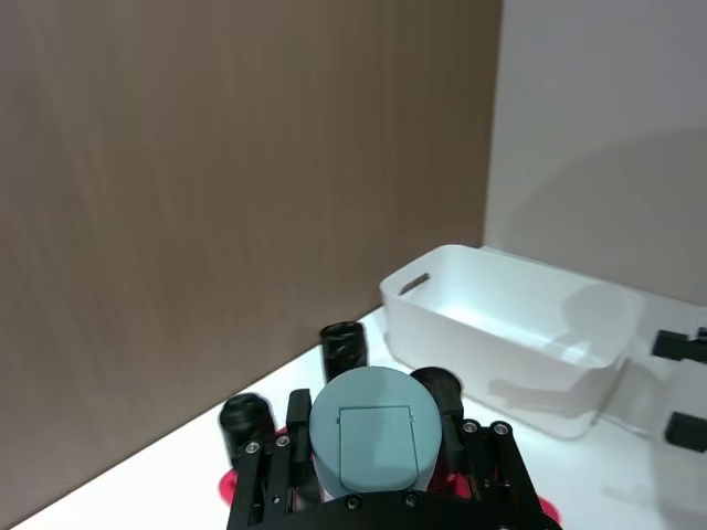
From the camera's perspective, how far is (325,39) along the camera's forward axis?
0.535 m

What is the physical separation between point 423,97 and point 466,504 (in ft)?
2.156

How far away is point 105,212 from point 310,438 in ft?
1.169

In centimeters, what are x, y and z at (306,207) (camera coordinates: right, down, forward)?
(-6.6, -7.0, 58.9)

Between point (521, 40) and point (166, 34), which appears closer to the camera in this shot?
point (166, 34)

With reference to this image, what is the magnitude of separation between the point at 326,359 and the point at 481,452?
26.8cm

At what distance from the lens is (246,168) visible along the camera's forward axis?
1.675 feet

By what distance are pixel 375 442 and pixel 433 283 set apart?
1.834ft

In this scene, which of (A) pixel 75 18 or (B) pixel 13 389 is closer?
(A) pixel 75 18

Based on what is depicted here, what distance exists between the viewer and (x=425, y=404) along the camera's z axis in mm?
167

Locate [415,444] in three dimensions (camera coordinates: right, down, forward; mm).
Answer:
(22, 68, 158)

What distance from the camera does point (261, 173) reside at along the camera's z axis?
0.526 metres

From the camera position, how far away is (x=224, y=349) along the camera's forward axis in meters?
0.559

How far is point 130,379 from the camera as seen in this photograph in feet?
1.577

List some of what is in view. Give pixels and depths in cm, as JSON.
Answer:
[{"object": "pale blue-grey lid", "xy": [368, 442], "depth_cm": 16.1}]

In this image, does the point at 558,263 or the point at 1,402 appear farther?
the point at 558,263

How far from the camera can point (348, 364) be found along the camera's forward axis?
1.346 ft

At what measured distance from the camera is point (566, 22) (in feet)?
2.338
